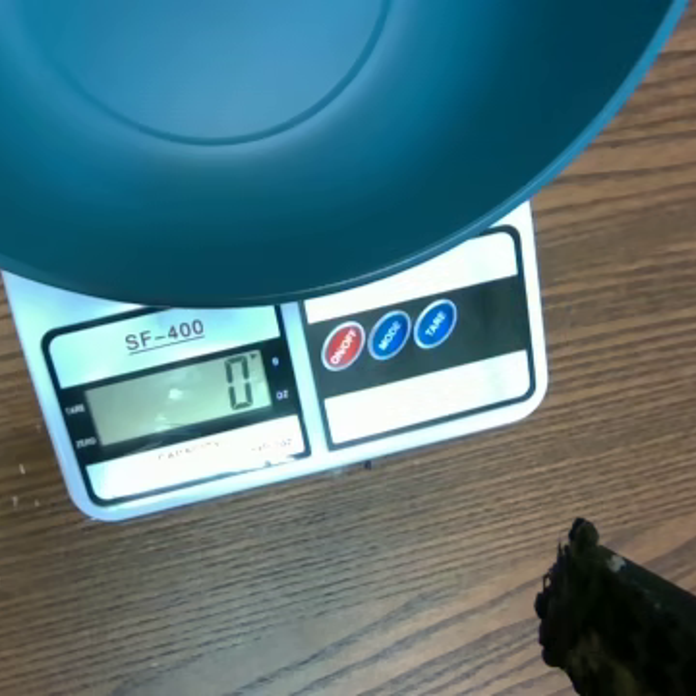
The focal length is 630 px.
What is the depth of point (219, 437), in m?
0.190
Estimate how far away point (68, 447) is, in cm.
18.6
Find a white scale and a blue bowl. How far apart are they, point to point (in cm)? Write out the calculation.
White scale: at (209, 403), depth: about 18.7 cm
Blue bowl: at (192, 153), depth: about 17.2 cm
Offset in the image plane: about 7.0 cm
Depth offset = 18.7 - 17.2 = 1.5 cm
Distance = sqrt(offset in the image plane^2 + depth offset^2) = sqrt(7.0^2 + 1.5^2) = 7.2 cm
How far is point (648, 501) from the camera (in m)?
0.221
